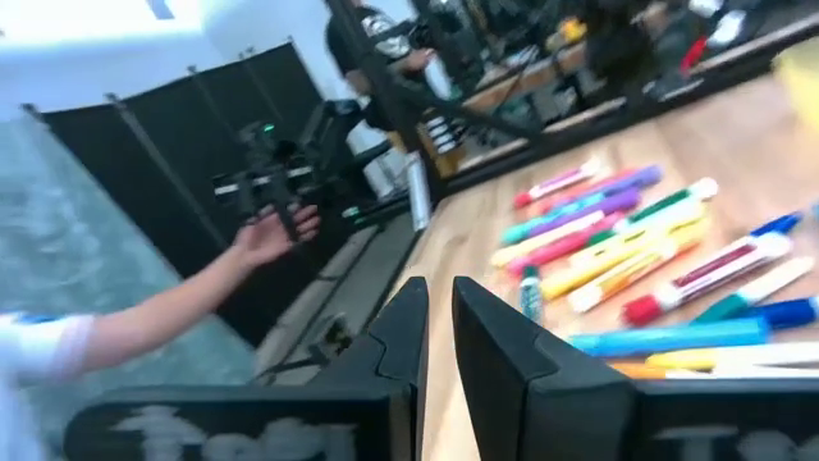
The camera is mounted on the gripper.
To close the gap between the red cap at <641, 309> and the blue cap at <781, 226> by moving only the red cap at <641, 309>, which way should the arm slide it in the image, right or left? right
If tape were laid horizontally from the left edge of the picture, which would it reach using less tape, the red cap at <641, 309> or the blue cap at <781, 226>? the red cap
